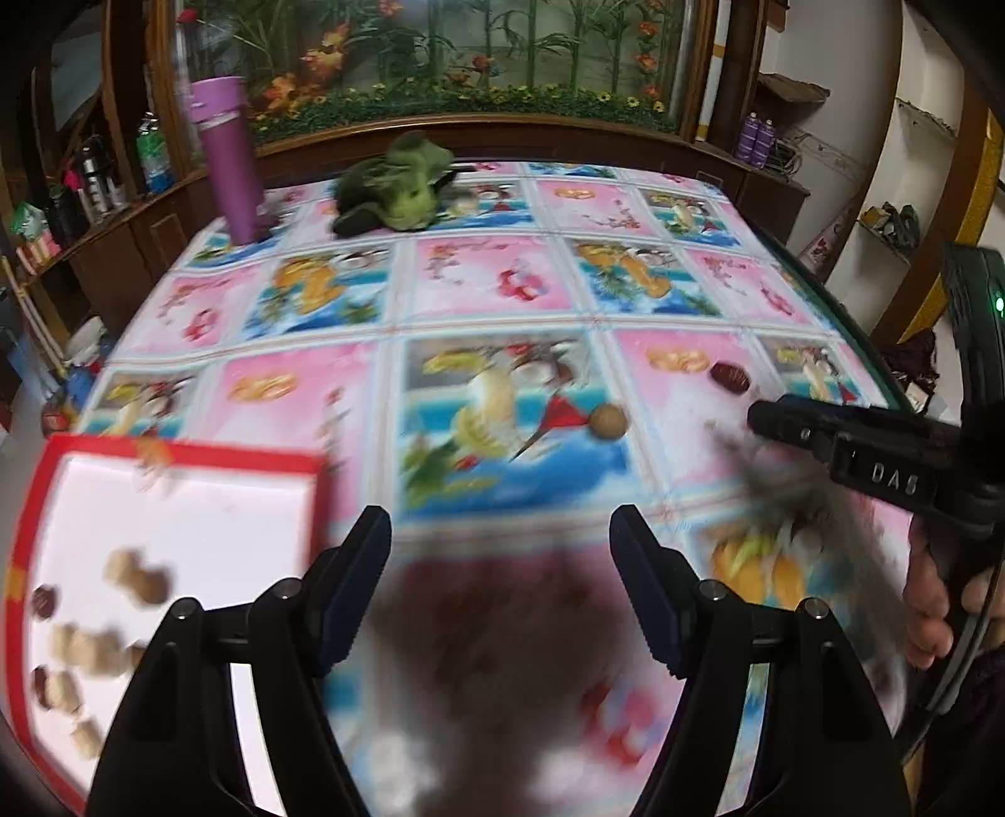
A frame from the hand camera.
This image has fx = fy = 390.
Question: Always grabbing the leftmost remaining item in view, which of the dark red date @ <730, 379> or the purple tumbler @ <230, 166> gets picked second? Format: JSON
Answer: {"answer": "the dark red date"}

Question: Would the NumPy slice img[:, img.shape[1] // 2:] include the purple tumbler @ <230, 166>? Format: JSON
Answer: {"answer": "no"}

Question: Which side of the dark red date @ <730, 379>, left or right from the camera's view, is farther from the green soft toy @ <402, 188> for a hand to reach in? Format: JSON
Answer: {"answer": "right"}

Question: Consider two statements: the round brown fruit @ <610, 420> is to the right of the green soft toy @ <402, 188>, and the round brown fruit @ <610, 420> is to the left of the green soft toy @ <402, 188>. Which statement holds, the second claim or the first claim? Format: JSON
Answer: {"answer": "the first claim"}

